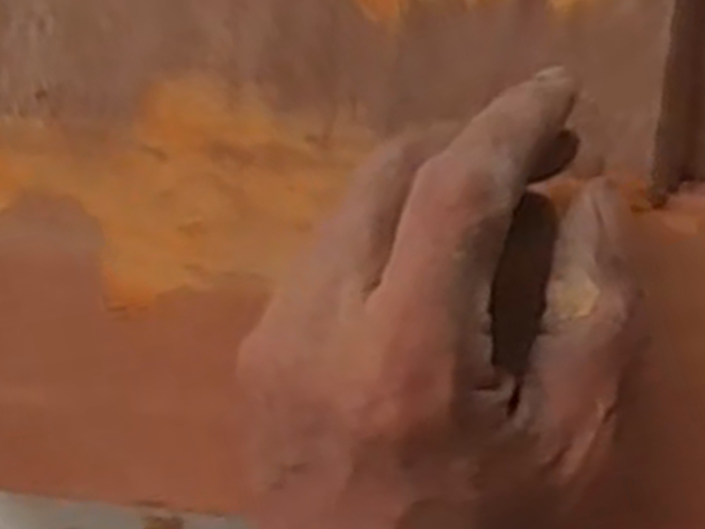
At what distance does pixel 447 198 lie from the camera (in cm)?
28.5

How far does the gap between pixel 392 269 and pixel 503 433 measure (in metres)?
0.044

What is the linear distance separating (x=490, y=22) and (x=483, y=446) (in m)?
0.126

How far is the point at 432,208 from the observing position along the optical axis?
0.286 meters

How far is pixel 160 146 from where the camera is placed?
1.119ft

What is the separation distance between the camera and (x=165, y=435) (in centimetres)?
34.5

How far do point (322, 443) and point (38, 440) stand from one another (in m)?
0.095

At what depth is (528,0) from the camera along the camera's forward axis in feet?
1.153

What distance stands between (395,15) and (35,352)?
13.5 centimetres

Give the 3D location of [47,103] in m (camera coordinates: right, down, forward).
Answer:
(-0.083, -0.044, 0.335)

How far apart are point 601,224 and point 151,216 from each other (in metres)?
0.118

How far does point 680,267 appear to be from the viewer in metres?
0.359

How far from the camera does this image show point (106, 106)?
0.338 metres

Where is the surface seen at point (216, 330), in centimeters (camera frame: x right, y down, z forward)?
(-3.8, 1.8, 34.6)

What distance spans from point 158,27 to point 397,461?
0.139m

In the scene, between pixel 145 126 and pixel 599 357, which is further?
pixel 145 126

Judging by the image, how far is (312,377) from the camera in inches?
11.25

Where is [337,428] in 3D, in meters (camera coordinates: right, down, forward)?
(-0.004, 0.037, 0.284)

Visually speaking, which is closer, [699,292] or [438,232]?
[438,232]

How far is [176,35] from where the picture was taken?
0.340m
